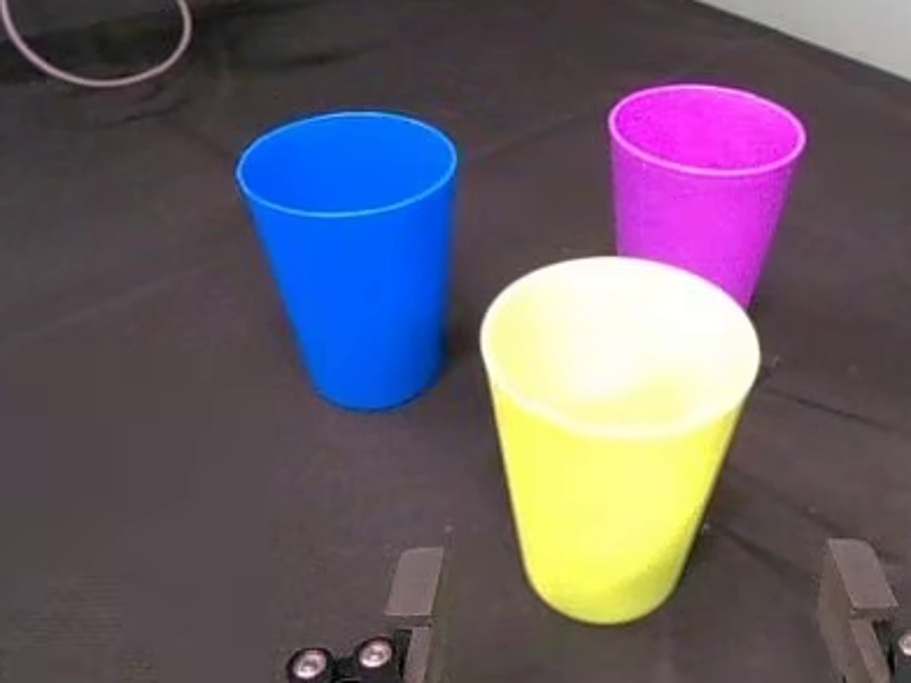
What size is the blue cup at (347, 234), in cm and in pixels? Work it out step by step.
Real span ~ 9.5 cm
Edge pixels: (347, 113), (347, 406)
Span in the image = 406 - 113 = 293 px
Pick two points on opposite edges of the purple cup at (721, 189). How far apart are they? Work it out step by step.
Real span ~ 5.6 cm
Edge pixels: (614, 153), (781, 210)
Span in the image = sqrt((781 - 614)**2 + (210 - 153)**2) = 176 px
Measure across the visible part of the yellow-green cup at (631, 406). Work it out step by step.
Real span ~ 9.0 cm
Edge pixels: (603, 259), (668, 595)
Span in the image = sqrt((668 - 603)**2 + (595 - 259)**2) = 342 px
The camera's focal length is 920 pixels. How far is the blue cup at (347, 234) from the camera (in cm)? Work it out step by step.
Distance = focal length * real span / span in the image = 920 * 9.5 / 293 = 29.8 cm
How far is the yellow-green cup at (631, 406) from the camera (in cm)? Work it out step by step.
Distance = focal length * real span / span in the image = 920 * 9.0 / 342 = 24.2 cm
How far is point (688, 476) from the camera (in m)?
0.200
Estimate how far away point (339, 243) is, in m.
0.252
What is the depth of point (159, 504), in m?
0.270
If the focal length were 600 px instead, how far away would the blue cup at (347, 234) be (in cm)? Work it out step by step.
Distance = focal length * real span / span in the image = 600 * 9.5 / 293 = 19.5 cm
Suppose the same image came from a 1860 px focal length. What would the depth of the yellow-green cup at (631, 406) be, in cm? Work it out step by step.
Distance = focal length * real span / span in the image = 1860 * 9.0 / 342 = 48.9 cm
